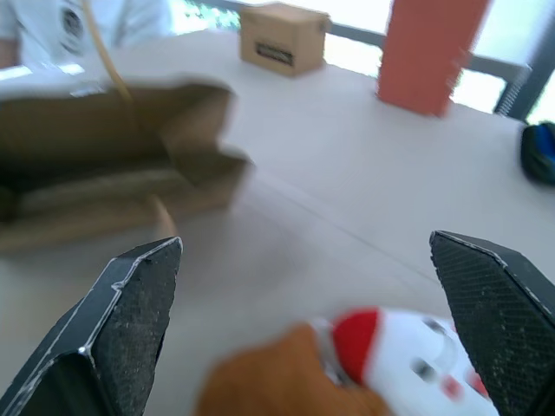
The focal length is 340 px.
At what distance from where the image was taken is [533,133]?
0.409m

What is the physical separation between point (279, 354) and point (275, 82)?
1.628 feet

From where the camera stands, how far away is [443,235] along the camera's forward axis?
9.5 cm

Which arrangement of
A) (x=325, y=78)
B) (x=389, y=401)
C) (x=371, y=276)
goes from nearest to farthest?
(x=389, y=401), (x=371, y=276), (x=325, y=78)

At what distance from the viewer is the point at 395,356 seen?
0.663 feet

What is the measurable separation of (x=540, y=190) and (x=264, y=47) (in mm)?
485

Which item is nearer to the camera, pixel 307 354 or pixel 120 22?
pixel 307 354

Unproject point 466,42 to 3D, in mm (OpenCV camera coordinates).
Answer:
(256, -217, 442)

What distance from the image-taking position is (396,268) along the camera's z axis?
0.290m

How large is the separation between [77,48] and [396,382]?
1016 mm

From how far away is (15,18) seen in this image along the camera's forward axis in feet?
2.852

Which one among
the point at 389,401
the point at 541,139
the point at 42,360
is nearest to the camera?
the point at 42,360

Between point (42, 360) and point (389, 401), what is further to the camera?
point (389, 401)

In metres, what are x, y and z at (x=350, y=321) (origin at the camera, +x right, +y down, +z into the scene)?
(0.052, 0.075, 0.226)

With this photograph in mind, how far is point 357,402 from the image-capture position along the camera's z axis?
0.173 m

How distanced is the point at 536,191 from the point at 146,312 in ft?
1.467

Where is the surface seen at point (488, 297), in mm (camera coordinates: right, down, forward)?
(48, 20, 74)

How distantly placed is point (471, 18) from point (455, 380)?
43.7 centimetres

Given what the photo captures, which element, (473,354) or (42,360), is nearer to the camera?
(42,360)

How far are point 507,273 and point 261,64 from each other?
0.643m

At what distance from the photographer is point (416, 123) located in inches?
19.22

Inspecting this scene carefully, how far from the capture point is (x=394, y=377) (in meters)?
0.198

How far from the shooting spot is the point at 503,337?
0.227 feet
